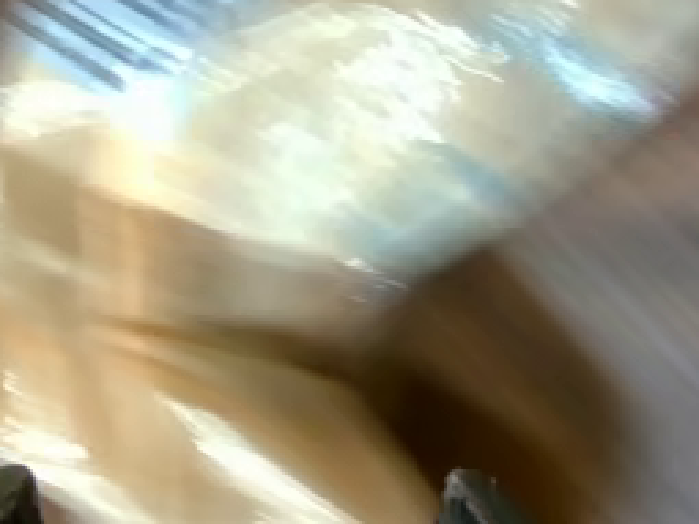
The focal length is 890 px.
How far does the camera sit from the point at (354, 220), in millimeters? The depth is 169 millimeters.
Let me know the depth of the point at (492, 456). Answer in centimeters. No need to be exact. I'd estimate 18 centimeters.
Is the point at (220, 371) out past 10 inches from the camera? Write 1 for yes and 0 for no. 0
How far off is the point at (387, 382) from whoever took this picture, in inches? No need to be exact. Roughly 8 inches.
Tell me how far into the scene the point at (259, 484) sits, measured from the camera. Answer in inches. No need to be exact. It's 7 inches away.
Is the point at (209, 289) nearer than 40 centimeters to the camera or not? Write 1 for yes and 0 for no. 1
